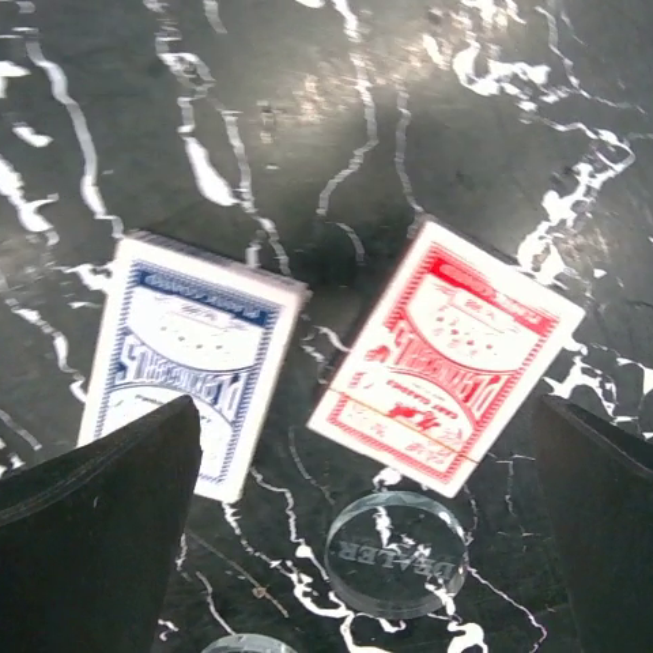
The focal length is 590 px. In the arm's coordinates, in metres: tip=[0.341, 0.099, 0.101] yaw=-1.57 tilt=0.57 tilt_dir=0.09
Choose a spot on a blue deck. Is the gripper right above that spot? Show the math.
Blue deck: pixel (184, 359)
Spot straight below the gripper: (377, 329)
Offset right in the picture ≈ -0.071 m
Offset up in the picture ≈ -0.012 m
Picture right, in the arm's axes = (cos(yaw), sin(yaw)) = (cos(-1.57), sin(-1.57)) = (0.001, -1.000)
Picture up, in the arm's axes = (-sin(yaw), cos(yaw)) = (1.000, 0.001)
Move = offset right · picture right + offset up · picture up = -0.071 · (0.001, -1.000) + (-0.012) · (1.000, 0.001) = (-0.012, 0.071) m
Target = tip + move = (0.341, 0.099) + (-0.012, 0.071) = (0.329, 0.170) m
Distance to move = √((-0.012)² + 0.071²) = 0.072 m
Lined up (within 0.02 m)? 0.072 ≥ 0.02, so no
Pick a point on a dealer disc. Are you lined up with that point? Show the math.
Dealer disc: pixel (395, 551)
Spot straight below the gripper: (377, 329)
Offset right in the picture ≈ 0.007 m
Offset up in the picture ≈ -0.108 m
Picture right, in the arm's axes = (cos(yaw), sin(yaw)) = (cos(-1.57), sin(-1.57)) = (0.001, -1.000)
Picture up, in the arm's axes = (-sin(yaw), cos(yaw)) = (1.000, 0.001)
Move = offset right · picture right + offset up · picture up = 0.007 · (0.001, -1.000) + (-0.108) · (1.000, 0.001) = (-0.108, -0.007) m
Target = tip + move = (0.341, 0.099) + (-0.108, -0.007) = (0.233, 0.092) m
Distance to move = √((-0.108)² + (-0.007)²) = 0.108 m
Lined up (within 0.02 m)? 0.108 ≥ 0.02, so no
